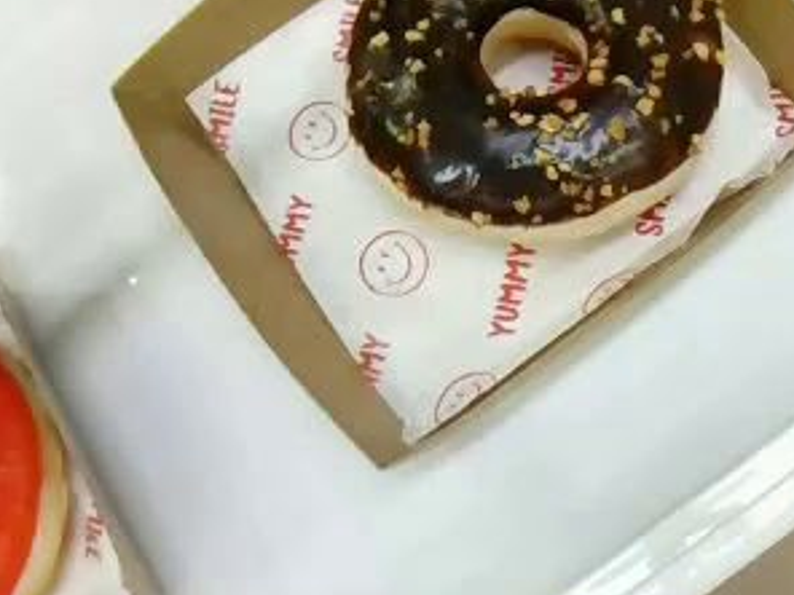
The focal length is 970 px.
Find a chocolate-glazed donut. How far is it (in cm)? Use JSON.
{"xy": [572, 162], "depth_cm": 21.1}
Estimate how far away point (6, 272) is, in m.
0.28
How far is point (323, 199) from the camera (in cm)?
25.7
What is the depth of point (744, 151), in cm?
22.6
